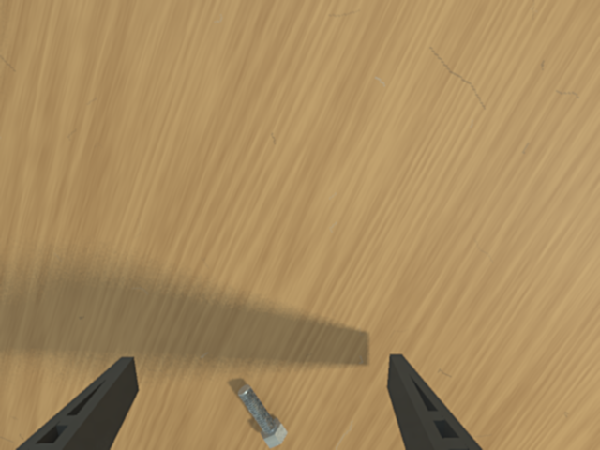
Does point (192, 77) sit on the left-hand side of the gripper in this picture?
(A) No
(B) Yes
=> B
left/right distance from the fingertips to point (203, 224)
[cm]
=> 1.9 centimeters left
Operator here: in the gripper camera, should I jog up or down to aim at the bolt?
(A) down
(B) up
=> A
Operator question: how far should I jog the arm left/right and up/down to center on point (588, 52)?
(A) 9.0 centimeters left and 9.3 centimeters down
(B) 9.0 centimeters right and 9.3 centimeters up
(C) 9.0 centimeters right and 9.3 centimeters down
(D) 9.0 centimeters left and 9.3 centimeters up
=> B
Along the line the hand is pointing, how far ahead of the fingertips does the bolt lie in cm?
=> 0.7 centimeters
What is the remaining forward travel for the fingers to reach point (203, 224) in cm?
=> 1.7 centimeters
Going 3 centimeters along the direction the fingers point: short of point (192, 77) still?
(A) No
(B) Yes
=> A
